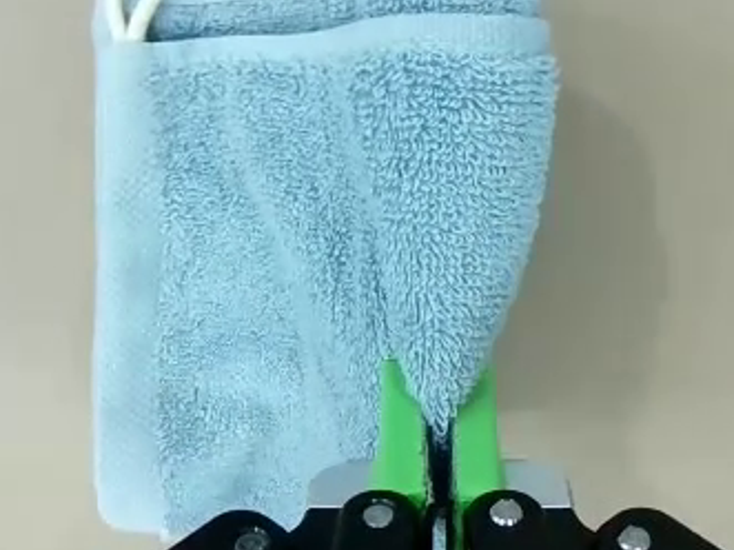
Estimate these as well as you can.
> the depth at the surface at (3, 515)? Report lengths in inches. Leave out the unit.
12.5
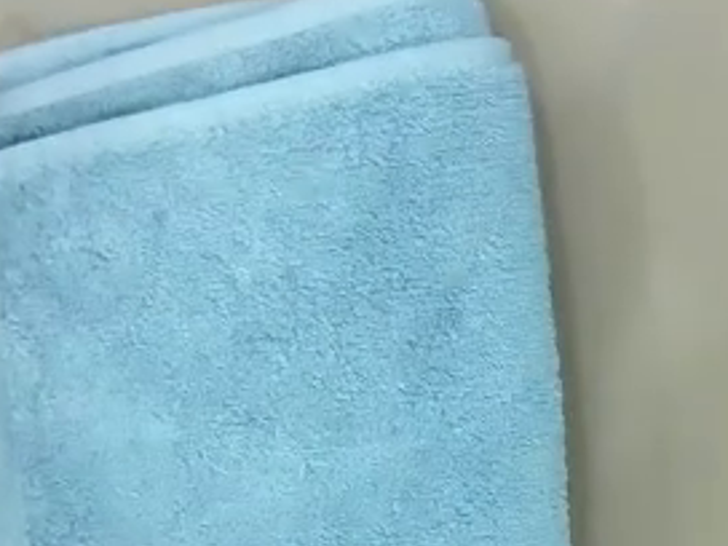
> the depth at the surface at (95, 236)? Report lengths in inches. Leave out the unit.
10.5
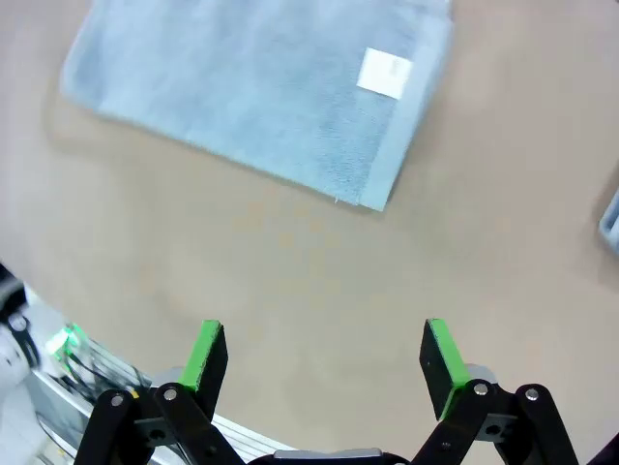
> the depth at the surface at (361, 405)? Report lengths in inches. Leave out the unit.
13.4
